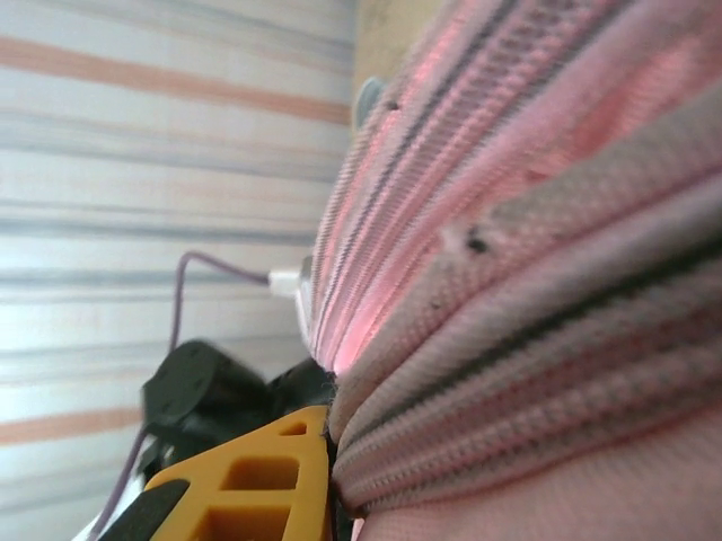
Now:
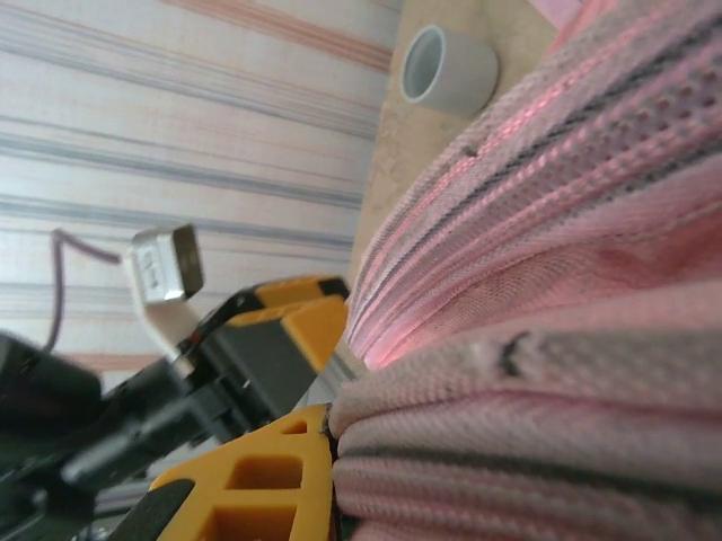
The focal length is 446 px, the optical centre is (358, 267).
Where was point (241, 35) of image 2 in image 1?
[218, 111]
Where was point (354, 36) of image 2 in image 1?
[315, 99]
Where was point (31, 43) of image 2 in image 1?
[44, 140]
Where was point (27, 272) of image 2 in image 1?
[50, 338]
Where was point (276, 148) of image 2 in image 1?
[260, 201]
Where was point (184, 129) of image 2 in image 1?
[177, 195]
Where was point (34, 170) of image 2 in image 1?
[50, 246]
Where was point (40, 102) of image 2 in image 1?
[53, 187]
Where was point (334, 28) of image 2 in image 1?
[297, 95]
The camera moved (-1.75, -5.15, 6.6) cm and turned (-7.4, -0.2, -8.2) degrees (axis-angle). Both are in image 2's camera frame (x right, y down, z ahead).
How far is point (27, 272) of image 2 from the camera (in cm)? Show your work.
Match in image 1: (50, 338)
Lens distortion: small
Corrected for the turn = (50, 338) rotated by (7.4, 0.2, 8.2) degrees = (51, 236)
Disparity in y = 236 − 272 = -36 px
Pixels from centre = 236 − 267 = -31 px
Depth = (focal length × move down − pixels from centre × move ahead) / disparity = (446 × (-5.15) − (-31) × 6.6) / (-36) = (-2296.9 − (-204.6)) / (-36) = -2092.3 / (-36) = 58.1 cm
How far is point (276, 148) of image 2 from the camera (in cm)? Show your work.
Match in image 1: (260, 201)
Lens distortion: small
Corrected for the turn = (260, 201) rotated by (7.4, 0.2, 8.2) degrees = (274, 127)
Disparity in y = 127 − 148 = -21 px
Pixels from centre = 127 − 267 = -140 px
Depth = (focal length × move down − pixels from centre × move ahead) / disparity = (446 × (-5.15) − (-140) × 6.6) / (-21) = (-2296.9 − (-924)) / (-21) = -1372.9 / (-21) = 65.4 cm
